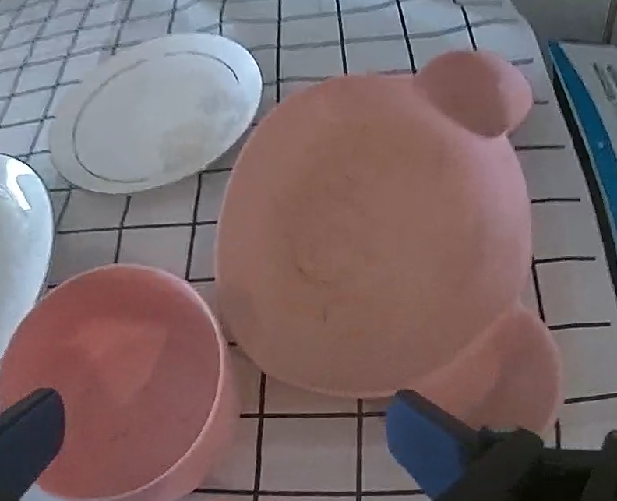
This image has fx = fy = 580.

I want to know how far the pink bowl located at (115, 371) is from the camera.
about 289 mm
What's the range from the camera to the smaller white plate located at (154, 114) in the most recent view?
about 396 mm
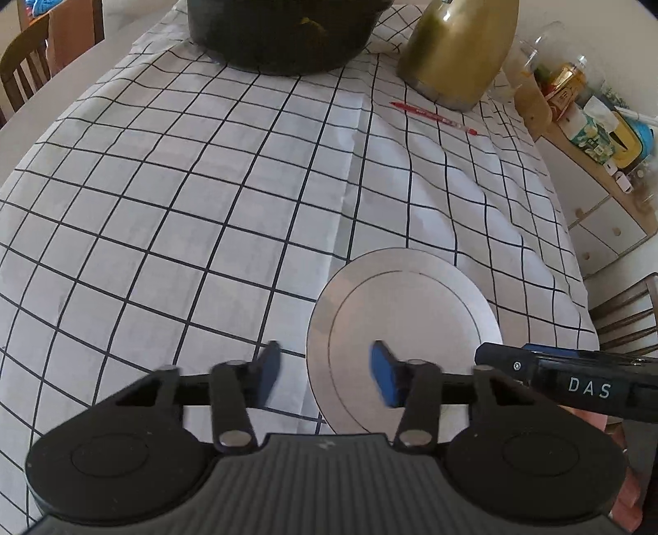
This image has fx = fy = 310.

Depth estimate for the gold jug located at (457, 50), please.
about 308 mm
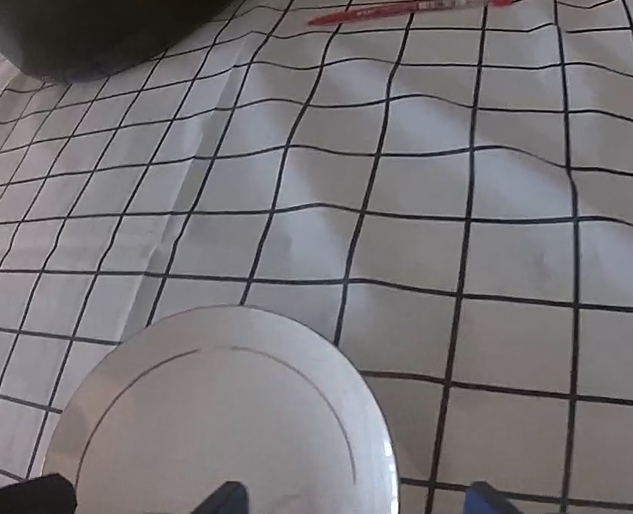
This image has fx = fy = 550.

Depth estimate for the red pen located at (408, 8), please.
about 344 mm
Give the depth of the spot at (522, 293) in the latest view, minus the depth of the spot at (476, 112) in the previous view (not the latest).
-202 mm
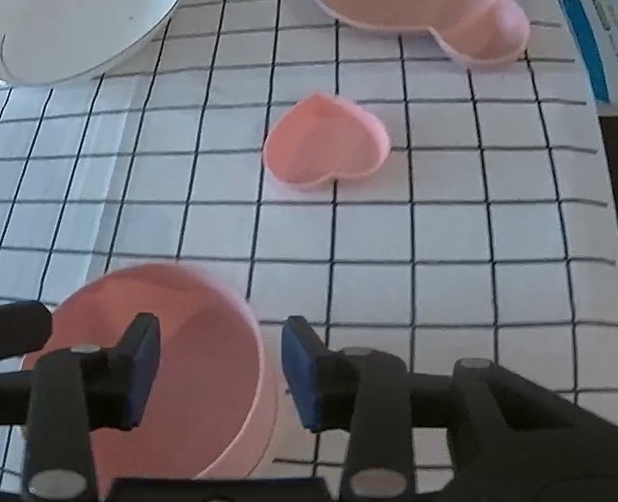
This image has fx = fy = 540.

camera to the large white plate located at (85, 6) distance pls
about 440 mm
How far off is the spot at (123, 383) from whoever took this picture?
about 91 mm
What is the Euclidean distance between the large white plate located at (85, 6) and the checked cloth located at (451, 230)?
about 381 mm
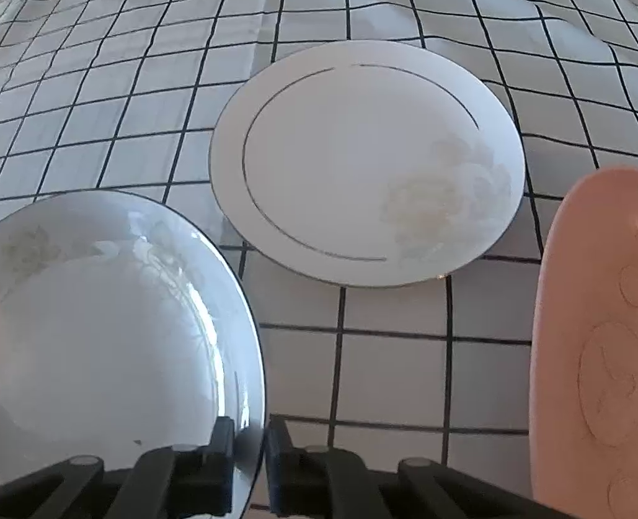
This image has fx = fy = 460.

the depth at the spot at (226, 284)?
about 161 mm
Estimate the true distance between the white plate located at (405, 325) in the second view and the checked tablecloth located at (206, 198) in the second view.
about 179 mm
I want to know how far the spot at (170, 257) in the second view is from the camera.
about 196 mm
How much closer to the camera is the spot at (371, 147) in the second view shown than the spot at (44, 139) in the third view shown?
99 mm
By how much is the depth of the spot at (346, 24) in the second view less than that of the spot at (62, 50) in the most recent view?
65 mm
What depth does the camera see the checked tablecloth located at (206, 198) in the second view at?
about 222 mm
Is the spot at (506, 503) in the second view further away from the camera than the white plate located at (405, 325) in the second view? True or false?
false
